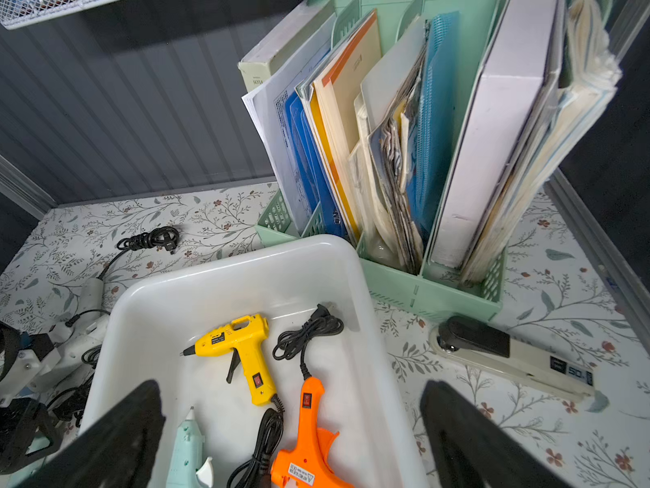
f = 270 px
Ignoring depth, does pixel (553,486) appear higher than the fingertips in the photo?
No.
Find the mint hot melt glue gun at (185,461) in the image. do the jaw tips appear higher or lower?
In the image, the jaw tips appear higher than the mint hot melt glue gun at (185,461).
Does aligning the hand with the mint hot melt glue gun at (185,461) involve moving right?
No.
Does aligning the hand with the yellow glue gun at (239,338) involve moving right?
No.
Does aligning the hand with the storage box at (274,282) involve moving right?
No.
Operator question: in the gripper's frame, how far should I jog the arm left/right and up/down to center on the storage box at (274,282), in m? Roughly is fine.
The sideways and vertical offset from the gripper's axis to the storage box at (274,282) is 0.03 metres left and 0.13 metres down.
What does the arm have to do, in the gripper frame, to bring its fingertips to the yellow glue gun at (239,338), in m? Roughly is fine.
The TCP reaches the yellow glue gun at (239,338) after a tool-frame translation of 0.08 metres left, 0.20 metres down and 0.23 metres forward.
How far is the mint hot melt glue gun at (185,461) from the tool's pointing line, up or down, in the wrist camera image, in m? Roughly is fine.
According to the wrist camera, the mint hot melt glue gun at (185,461) sits relative to the claw's center line at 0.27 metres down.
